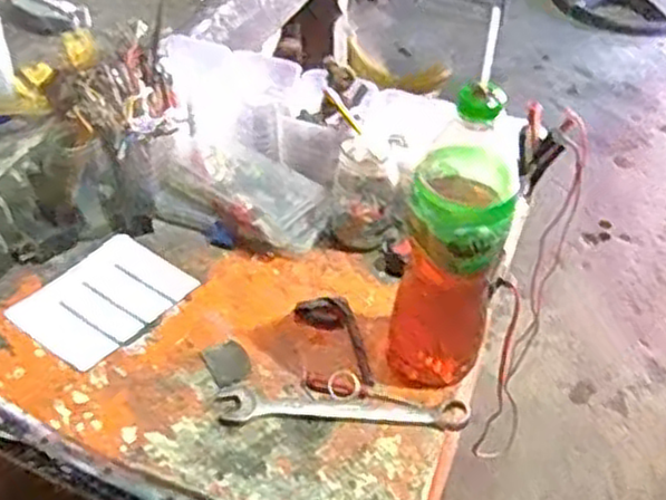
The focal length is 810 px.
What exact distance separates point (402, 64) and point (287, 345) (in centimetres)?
157.3

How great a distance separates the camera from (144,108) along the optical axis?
814 millimetres

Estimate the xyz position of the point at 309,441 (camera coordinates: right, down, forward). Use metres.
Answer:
(-0.019, 0.154, 0.650)

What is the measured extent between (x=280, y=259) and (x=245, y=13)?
45.7 centimetres

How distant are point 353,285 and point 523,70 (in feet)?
4.602

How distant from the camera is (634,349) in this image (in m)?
1.359

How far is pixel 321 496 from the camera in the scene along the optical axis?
616 mm

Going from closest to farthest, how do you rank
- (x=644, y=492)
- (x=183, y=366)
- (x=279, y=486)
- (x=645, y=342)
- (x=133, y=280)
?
(x=279, y=486) < (x=183, y=366) < (x=133, y=280) < (x=644, y=492) < (x=645, y=342)

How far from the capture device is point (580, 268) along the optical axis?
4.917ft

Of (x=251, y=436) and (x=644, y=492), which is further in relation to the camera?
(x=644, y=492)

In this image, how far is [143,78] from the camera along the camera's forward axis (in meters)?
0.825

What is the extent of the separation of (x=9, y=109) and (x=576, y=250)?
107.0cm

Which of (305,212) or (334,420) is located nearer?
(334,420)

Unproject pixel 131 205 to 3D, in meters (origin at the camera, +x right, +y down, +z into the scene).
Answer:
(-0.206, -0.045, 0.828)

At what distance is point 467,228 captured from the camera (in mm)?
566

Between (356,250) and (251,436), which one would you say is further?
(356,250)

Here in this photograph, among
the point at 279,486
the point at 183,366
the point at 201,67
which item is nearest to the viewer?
the point at 279,486

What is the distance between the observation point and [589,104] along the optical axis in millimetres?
1912

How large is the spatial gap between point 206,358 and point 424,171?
10.14 inches

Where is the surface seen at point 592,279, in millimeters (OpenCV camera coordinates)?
(477, 54, 1481)

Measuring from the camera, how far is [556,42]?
2.113m

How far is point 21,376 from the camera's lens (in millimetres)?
696

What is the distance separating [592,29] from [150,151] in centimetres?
173.3
